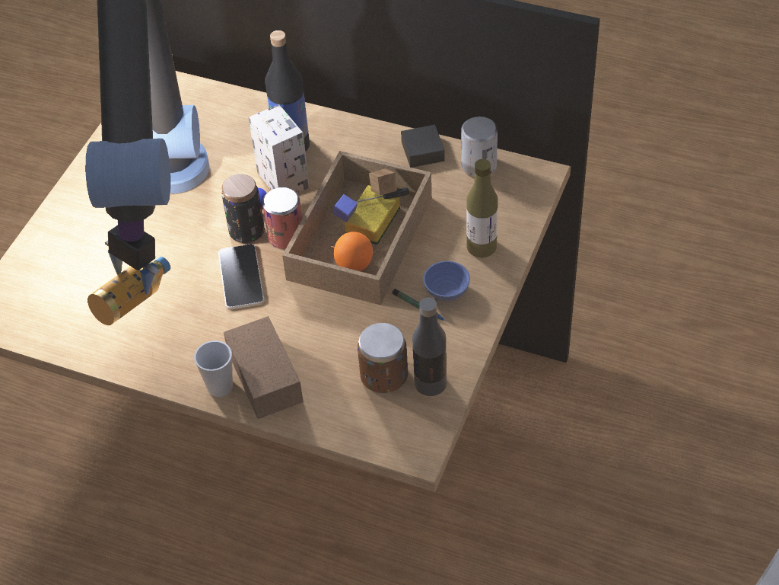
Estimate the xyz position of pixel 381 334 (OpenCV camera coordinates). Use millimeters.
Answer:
(-14, 75, 2543)

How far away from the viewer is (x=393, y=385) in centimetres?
257.2

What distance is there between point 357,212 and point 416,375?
16.77 inches

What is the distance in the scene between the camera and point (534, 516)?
3315mm

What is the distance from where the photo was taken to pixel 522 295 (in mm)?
3460

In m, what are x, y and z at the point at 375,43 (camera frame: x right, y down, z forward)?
(-0.030, -0.532, 3.008)

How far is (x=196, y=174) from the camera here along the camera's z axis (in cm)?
292.7

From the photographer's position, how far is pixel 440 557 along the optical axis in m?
3.255

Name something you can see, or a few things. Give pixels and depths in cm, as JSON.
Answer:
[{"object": "box", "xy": [263, 367], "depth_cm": 256.0}, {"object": "sponge", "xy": [373, 215], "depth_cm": 281.7}]

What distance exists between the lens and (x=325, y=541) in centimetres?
329.5

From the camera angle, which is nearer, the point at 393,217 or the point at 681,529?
the point at 393,217

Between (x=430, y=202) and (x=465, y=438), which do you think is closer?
(x=430, y=202)

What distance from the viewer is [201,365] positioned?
8.444 ft

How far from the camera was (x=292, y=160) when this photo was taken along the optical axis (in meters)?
2.847

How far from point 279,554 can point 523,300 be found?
854 millimetres

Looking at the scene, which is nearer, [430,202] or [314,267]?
[314,267]

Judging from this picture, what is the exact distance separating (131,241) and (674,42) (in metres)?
2.480

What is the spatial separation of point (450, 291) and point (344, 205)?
0.898ft
